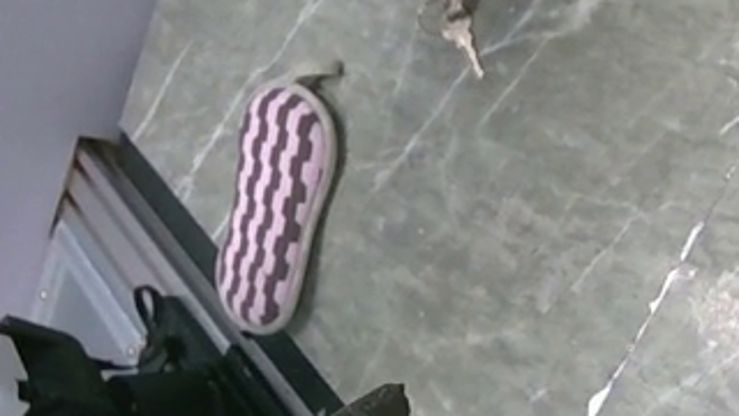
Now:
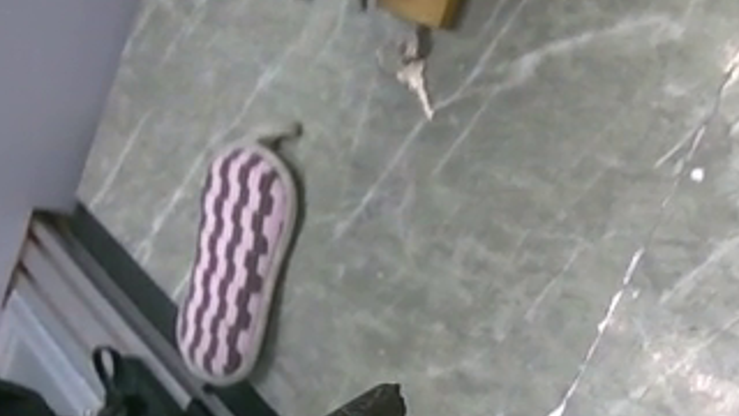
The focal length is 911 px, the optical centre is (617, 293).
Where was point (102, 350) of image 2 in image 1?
[143, 289]
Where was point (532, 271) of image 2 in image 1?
[580, 239]
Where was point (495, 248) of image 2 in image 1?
[542, 211]
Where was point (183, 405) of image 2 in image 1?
[223, 350]
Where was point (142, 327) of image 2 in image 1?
[183, 266]
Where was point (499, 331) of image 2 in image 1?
[544, 301]
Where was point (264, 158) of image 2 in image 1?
[303, 99]
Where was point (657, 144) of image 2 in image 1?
[723, 108]
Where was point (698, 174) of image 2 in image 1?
out of view
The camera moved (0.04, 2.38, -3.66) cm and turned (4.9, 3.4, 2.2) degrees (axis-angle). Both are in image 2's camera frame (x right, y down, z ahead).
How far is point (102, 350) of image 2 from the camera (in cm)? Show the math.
Match in image 1: (143, 289)
Lens distortion: small
With the camera's turn undone = (143, 289) rotated by (-4.9, -3.4, -2.2) degrees = (72, 388)
Disparity in y = 388 − 350 = 38 px
Pixels from centre = 388 − 293 = 95 px
Depth = (focal length × move down − pixels from centre × move ahead) ÷ disparity = (911 × 2.38 − 95 × (-3.66)) ÷ 38 = (2168.18 − (-347.7)) ÷ 38 = 2515.88 ÷ 38 = 66.2 cm
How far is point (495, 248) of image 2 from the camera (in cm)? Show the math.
Match in image 1: (542, 211)
Lens distortion: small
With the camera's turn undone = (542, 211) rotated by (-4.9, -3.4, -2.2) degrees = (486, 293)
Disparity in y = 293 − 248 = 45 px
Pixels from centre = 293 − 293 = 0 px
Depth = (focal length × move down − pixels from centre × move ahead) ÷ disparity = (911 × 2.38 − 0 × (-3.66)) ÷ 45 = (2168.18 − 0) ÷ 45 = 2168.18 ÷ 45 = 48.2 cm
